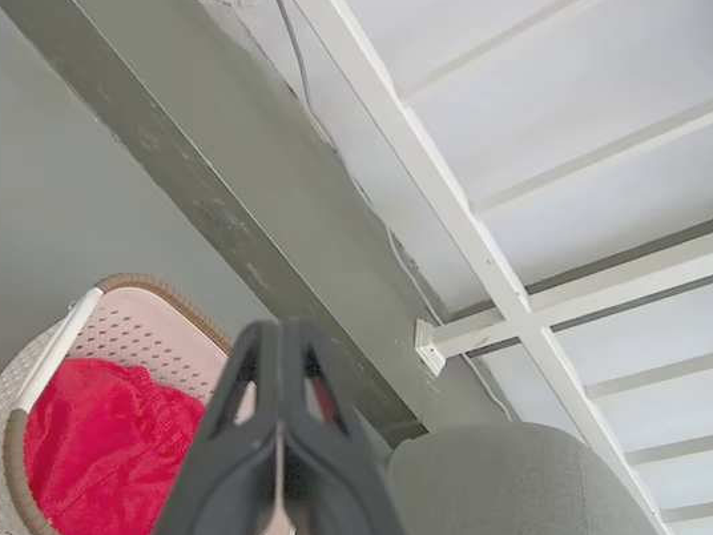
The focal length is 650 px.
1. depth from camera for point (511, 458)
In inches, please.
27.7in.
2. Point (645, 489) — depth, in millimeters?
1255mm.
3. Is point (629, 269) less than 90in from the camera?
Yes.
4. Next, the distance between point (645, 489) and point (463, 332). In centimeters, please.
51.8cm.
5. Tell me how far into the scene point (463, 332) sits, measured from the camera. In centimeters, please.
105.2cm.
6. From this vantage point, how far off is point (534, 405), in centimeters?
136.4cm.
